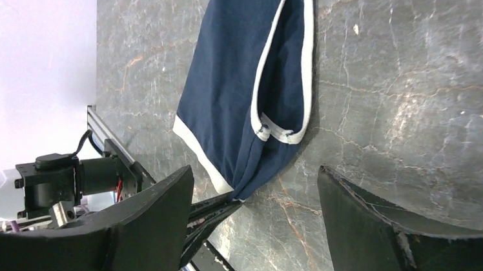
How far apart are the fingertips and the navy cloth at 243,113? 8.8 centimetres
